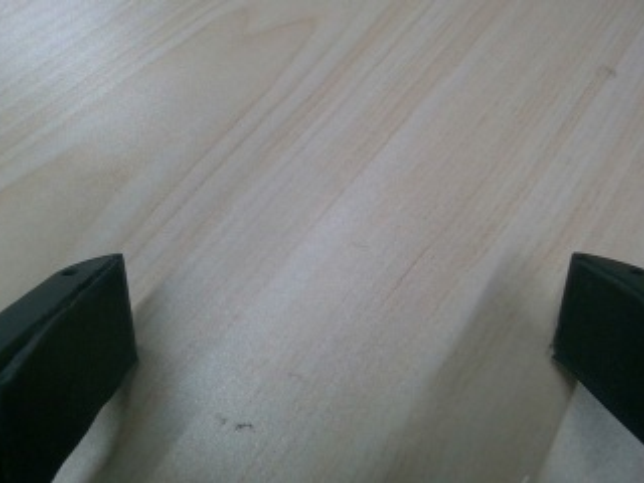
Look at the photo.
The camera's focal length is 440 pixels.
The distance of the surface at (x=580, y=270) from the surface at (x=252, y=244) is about 7.0 centimeters.
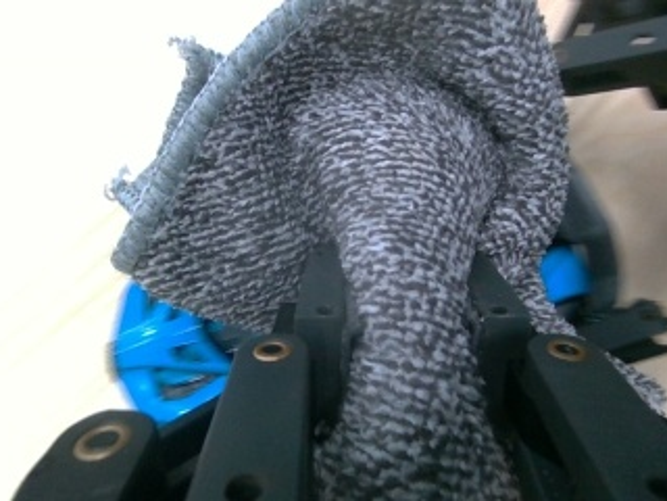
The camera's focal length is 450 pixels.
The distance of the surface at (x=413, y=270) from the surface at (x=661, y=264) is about 13.5 centimeters.
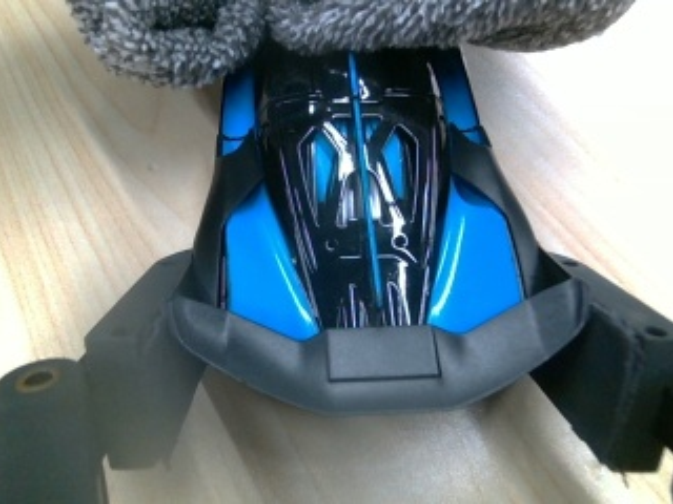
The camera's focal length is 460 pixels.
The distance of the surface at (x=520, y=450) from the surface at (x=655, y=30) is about 15.8 centimeters.
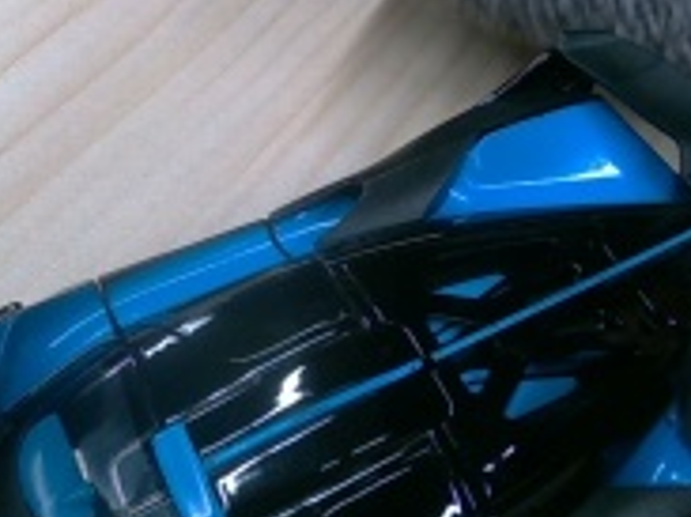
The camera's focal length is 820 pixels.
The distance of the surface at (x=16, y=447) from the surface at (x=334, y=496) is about 3.8 centimeters.
